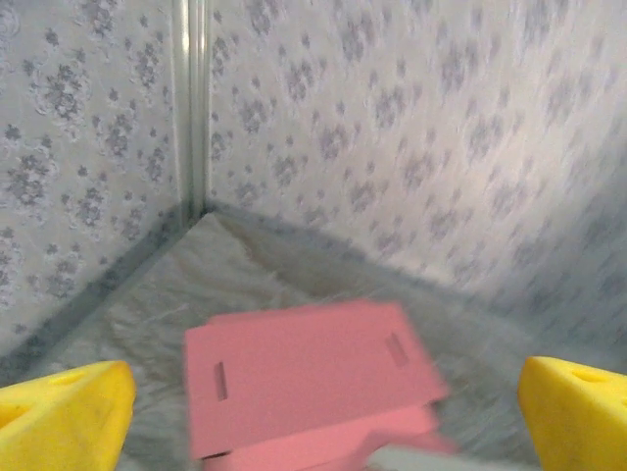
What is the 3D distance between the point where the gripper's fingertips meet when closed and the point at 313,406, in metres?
0.30

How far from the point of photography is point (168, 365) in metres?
0.40

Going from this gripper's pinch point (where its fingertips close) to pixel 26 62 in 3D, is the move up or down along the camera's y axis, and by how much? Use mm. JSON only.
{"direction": "up", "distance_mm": 177}

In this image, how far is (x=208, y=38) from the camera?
18.93 inches

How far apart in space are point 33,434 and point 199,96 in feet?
1.71

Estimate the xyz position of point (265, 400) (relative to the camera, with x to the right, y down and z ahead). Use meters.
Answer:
(-0.050, 0.154, 0.359)

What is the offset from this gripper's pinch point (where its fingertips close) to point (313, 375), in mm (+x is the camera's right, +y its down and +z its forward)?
(-6, 105, 295)

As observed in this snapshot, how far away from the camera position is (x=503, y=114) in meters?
0.43

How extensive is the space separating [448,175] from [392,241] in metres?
0.13

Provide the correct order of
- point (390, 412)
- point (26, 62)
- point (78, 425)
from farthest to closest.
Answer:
1. point (390, 412)
2. point (26, 62)
3. point (78, 425)

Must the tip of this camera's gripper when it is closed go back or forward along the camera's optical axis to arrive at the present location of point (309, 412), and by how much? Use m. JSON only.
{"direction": "forward", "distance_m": 0.269}

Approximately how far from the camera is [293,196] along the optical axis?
0.58 metres

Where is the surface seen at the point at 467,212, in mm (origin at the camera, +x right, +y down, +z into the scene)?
(196, -31, 504)

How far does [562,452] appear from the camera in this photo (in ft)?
0.25

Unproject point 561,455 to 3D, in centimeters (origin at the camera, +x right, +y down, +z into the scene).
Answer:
(5.0, 4.5, 7.8)

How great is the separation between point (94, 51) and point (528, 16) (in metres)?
0.42

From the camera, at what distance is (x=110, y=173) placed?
44.6cm

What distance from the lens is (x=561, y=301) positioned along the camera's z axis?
1.747 ft

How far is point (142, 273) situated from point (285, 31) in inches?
13.52

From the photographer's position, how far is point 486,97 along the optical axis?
1.385 ft

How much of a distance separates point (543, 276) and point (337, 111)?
0.35m

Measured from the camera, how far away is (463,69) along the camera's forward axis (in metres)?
0.41

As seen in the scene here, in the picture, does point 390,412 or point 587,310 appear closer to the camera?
point 390,412

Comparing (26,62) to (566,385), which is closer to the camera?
(566,385)

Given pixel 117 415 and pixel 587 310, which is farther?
pixel 587 310

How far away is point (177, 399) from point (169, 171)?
327mm

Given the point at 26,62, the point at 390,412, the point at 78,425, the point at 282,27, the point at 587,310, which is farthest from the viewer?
the point at 587,310
